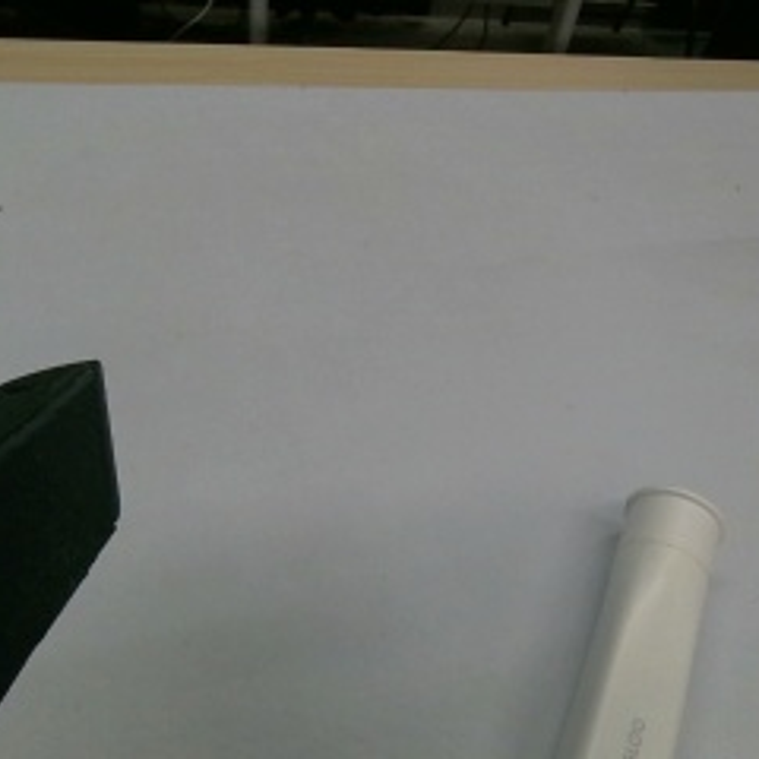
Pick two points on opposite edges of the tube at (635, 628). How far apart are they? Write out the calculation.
Actual size ≈ 2.2 cm
Edges: (600, 618), (694, 645)
Size in the image = √((694 - 600)² + (645 - 618)²) = 98 px
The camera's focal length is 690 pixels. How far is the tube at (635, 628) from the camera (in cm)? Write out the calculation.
Depth = focal length × actual size / size in the image = 690 × 2.2 / 98 = 15.5 cm
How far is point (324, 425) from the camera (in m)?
0.21
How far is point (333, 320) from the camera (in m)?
0.25
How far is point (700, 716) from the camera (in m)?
0.17
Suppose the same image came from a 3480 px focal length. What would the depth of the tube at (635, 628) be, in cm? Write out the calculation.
Depth = focal length × actual size / size in the image = 3480 × 2.2 / 98 = 78.1 cm
